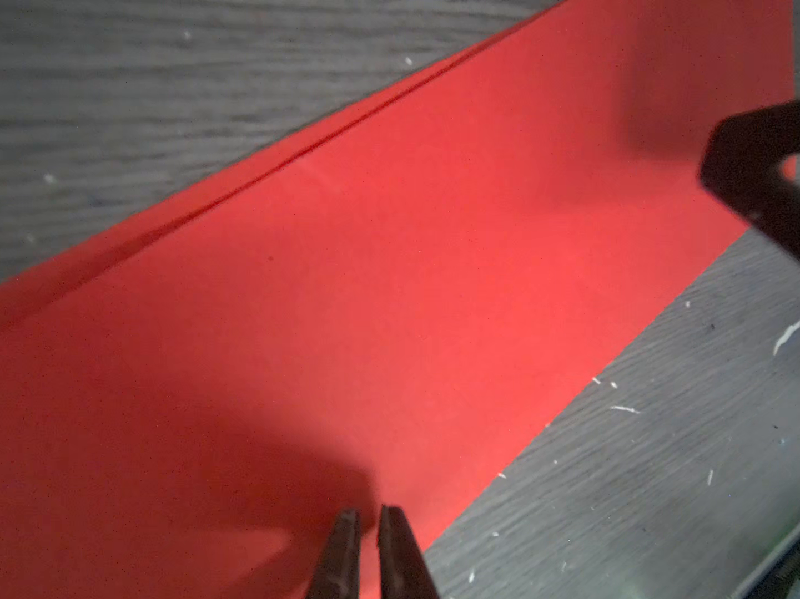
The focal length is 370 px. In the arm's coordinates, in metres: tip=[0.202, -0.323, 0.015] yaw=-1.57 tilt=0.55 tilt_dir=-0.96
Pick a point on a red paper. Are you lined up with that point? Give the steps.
Red paper: pixel (95, 456)
Going straight down, the gripper lands at: (361, 531)
Error right in the image ≈ -0.053 m
Error up in the image ≈ 0.032 m
Image right, in the arm's axes = (cos(yaw), sin(yaw)) = (cos(-1.57), sin(-1.57)) = (0.001, -1.000)
Image up, in the arm's axes = (-sin(yaw), cos(yaw)) = (1.000, 0.001)
Move = error right × image right + error up × image up = -0.053 × (0.001, -1.000) + 0.032 × (1.000, 0.001) = (0.032, 0.053) m
Target = tip + move = (0.202, -0.323) + (0.032, 0.053) = (0.234, -0.270) m
Distance to move = √(0.032² + 0.053²) = 0.062 m
Lined up (within 0.02 m)? 0.062 ≥ 0.02, so no
